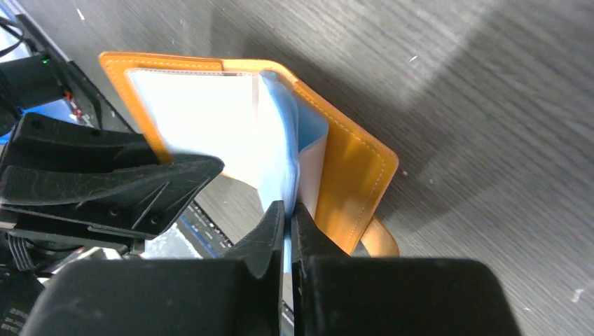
Operator: What's the depth to point x=426, y=120? Reply in plain English.
Robot: The scene depth at point x=426, y=120 is 4.7 in.
Operator: Who's farther from the camera here, point x=199, y=61 or point x=57, y=138? Reply in plain English.
Robot: Comparing point x=199, y=61 with point x=57, y=138, the object at greater depth is point x=57, y=138.
Operator: the depth at point x=192, y=182? Reply in plain English.
Robot: The distance between the camera and point x=192, y=182 comes out to 8.4 in.
Operator: Estimate the distance from the camera to point x=505, y=108. Reply in plain English.
Robot: The distance between the camera and point x=505, y=108 comes out to 4.0 in.
Operator: How far away from the viewer does point x=405, y=222 sit? Reply in plain English.
Robot: Measured from the camera, point x=405, y=222 is 6.0 in away.
Operator: Quick one: depth of point x=432, y=56? Reply in plain English.
Robot: From the lens, point x=432, y=56 is about 4.2 in away.
Operator: How far is point x=505, y=108 away from point x=199, y=61? Reply in plain English.
Robot: The segment joining point x=505, y=108 and point x=199, y=61 has a length of 5.1 in.
